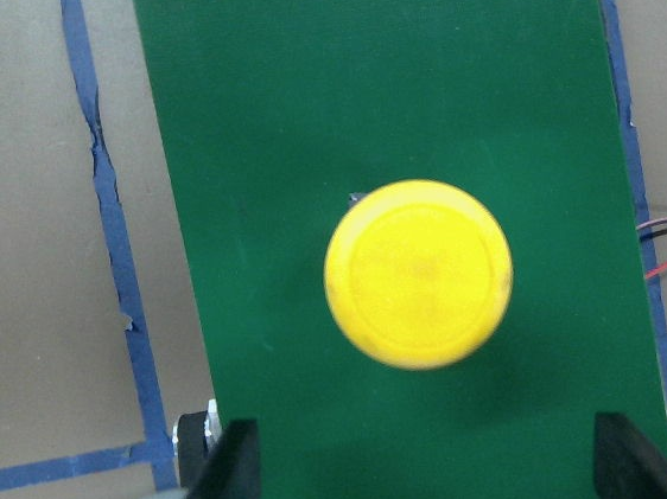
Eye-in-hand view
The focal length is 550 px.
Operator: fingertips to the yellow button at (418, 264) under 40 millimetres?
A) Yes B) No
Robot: B
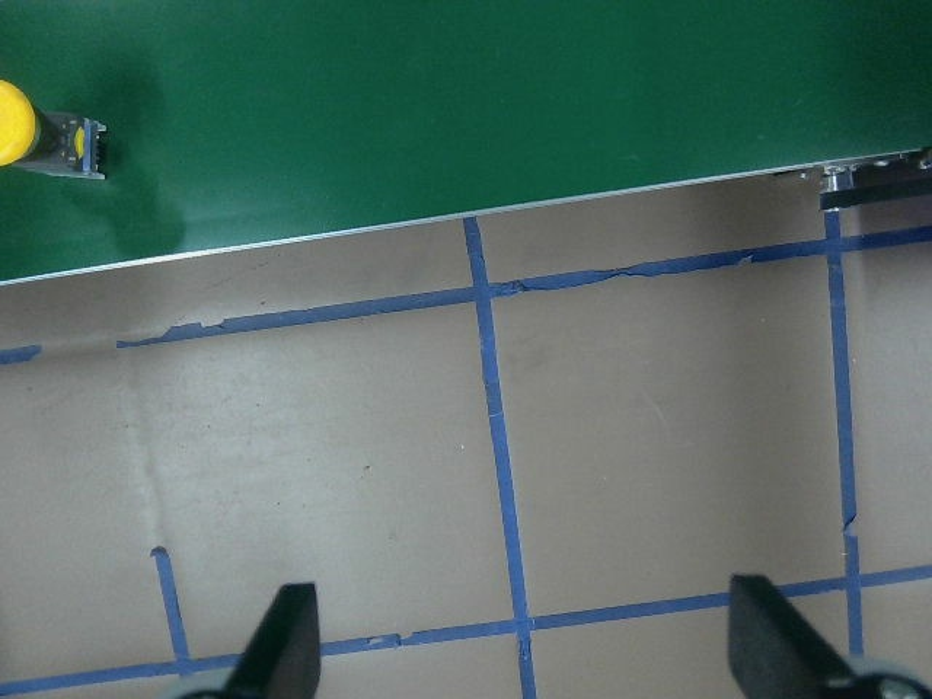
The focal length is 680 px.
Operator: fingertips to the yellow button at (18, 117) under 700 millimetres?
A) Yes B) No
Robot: A
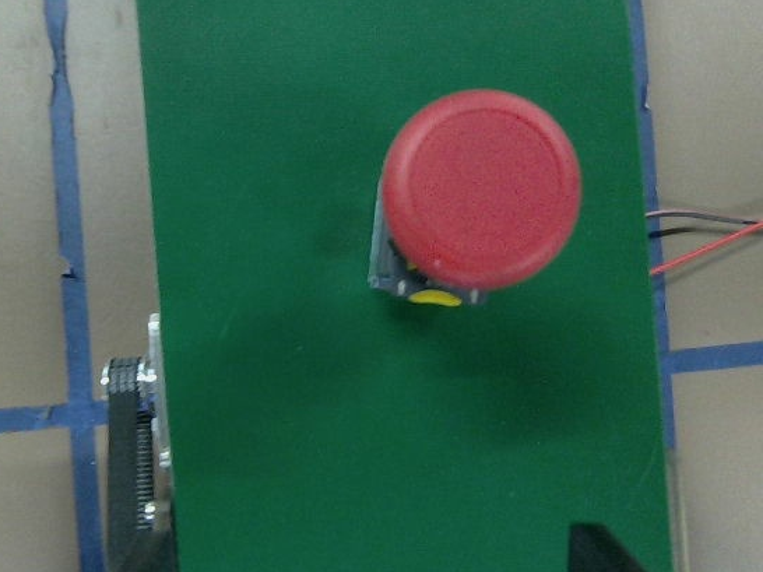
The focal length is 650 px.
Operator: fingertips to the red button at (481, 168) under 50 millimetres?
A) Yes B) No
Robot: B
